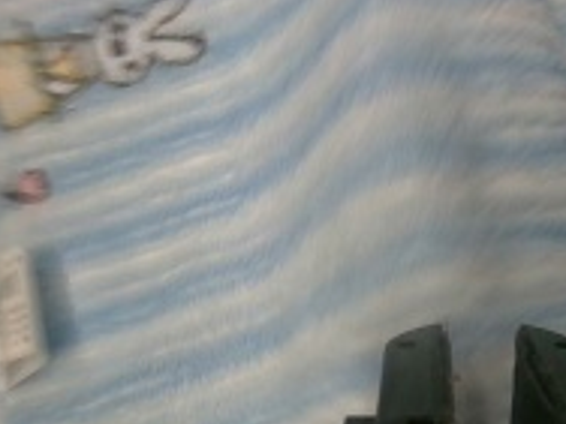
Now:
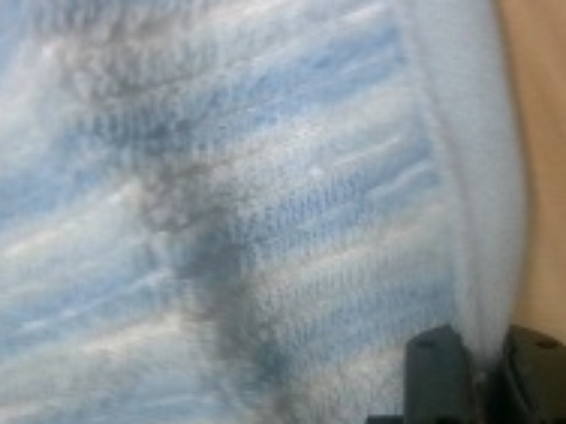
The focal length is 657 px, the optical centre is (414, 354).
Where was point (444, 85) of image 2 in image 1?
out of view
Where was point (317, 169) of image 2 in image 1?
out of view
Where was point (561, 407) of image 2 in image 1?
on the gripper
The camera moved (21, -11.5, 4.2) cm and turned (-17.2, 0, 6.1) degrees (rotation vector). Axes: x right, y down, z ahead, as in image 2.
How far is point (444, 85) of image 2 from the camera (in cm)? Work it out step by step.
Same point in image 1: out of view, so can't triangulate
Estimated depth ≈ 8.3 cm
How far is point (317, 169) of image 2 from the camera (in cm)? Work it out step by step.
Same point in image 1: out of view, so can't triangulate
Estimated depth ≈ 8.7 cm
